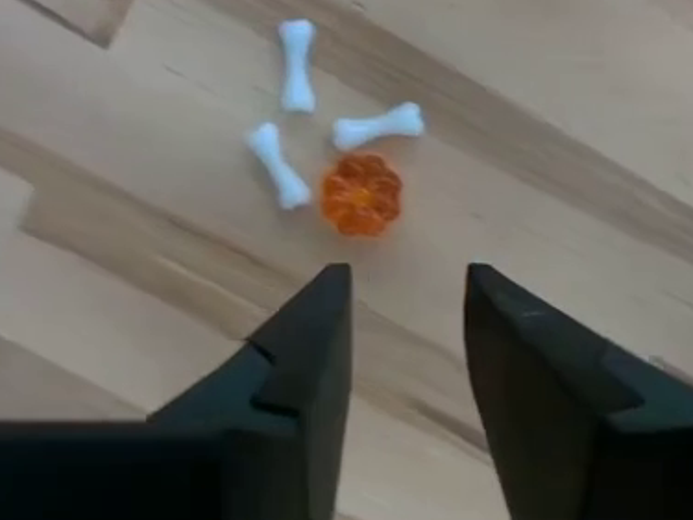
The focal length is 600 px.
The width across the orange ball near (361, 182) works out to 2.1 centimetres.
